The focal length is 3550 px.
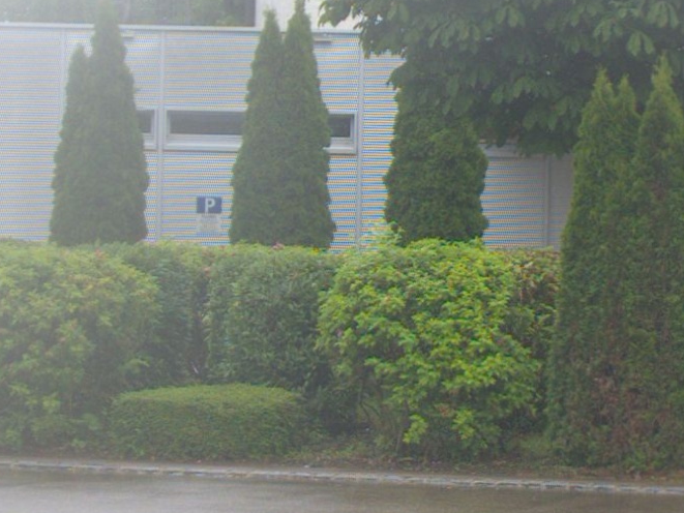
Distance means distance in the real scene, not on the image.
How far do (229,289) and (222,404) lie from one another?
21.6ft

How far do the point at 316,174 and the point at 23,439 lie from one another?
1173 cm

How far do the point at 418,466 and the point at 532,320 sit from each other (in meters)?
1.44

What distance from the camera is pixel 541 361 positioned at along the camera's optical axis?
2751 cm

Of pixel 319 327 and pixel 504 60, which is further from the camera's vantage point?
pixel 504 60

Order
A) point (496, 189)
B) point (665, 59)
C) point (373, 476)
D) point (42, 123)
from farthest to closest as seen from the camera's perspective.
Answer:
1. point (42, 123)
2. point (496, 189)
3. point (665, 59)
4. point (373, 476)

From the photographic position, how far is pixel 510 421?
27462 millimetres

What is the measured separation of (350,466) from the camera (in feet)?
90.4

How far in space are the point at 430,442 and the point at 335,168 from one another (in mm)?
12429

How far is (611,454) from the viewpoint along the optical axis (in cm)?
2715

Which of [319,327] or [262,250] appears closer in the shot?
[319,327]

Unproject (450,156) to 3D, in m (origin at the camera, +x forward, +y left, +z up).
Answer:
(40.07, -1.22, 1.12)

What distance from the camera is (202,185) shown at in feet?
140

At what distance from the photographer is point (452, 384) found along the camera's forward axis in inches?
1074

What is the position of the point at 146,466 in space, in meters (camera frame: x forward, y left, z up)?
(27.10, 1.50, -1.60)

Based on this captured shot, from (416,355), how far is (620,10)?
14.5 feet

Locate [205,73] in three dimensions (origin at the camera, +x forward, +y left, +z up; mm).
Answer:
(42744, 1652, 2183)

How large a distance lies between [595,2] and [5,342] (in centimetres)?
612

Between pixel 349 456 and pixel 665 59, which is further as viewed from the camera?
pixel 665 59

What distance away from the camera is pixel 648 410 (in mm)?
27062

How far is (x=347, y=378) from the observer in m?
29.5

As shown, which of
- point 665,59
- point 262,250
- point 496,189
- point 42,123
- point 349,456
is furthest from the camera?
point 42,123

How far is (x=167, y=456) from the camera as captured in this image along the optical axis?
92.2 feet
